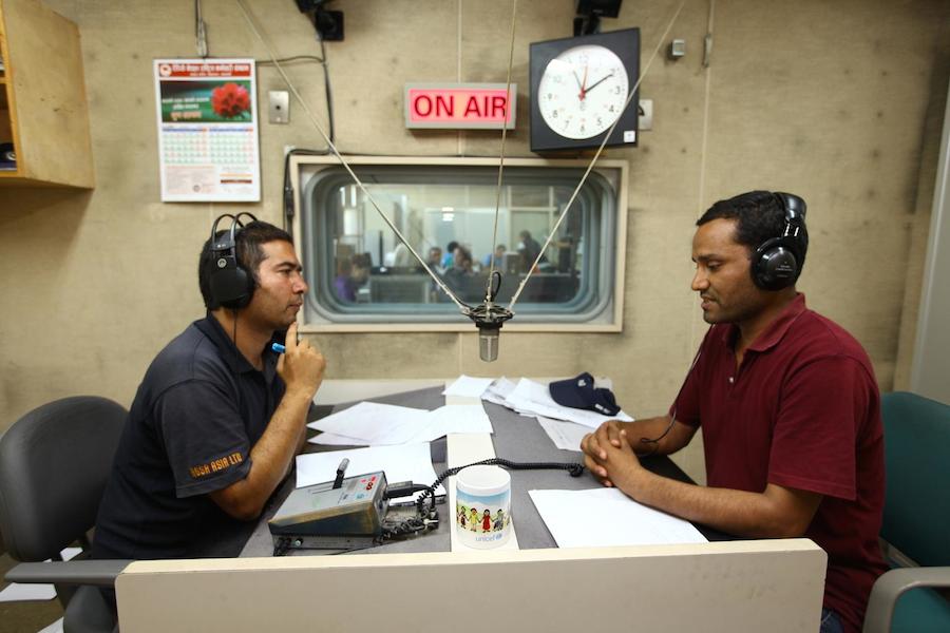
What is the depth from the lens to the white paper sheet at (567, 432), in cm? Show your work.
Edge pixels: (536, 419), (592, 430)
Actual size across the view ≈ 16.8 cm
Apparent size = √((592 - 536)² + (430 - 419)²) = 57 px
Focal length ≈ 480 px
Distance = focal length × actual size / apparent size = 480 × 16.8 / 57 = 141.5 cm
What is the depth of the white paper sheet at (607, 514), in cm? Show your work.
Edge pixels: (529, 492), (707, 541)
Actual size across the view ≈ 36.2 cm
Apparent size = √((707 - 529)² + (541 - 492)²) = 185 px
Distance = focal length × actual size / apparent size = 480 × 36.2 / 185 = 93.9 cm
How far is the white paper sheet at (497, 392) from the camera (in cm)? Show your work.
Edge pixels: (482, 399), (510, 406)
Actual size across the view ≈ 10.6 cm
Apparent size = √((510 - 482)² + (406 - 399)²) = 29 px
Distance = focal length × actual size / apparent size = 480 × 10.6 / 29 = 175.4 cm
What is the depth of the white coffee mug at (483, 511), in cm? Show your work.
Edge pixels: (483, 464), (483, 549)
Actual size across the view ≈ 14.5 cm
Apparent size = 549 - 464 = 85 px
Distance = focal length × actual size / apparent size = 480 × 14.5 / 85 = 81.9 cm
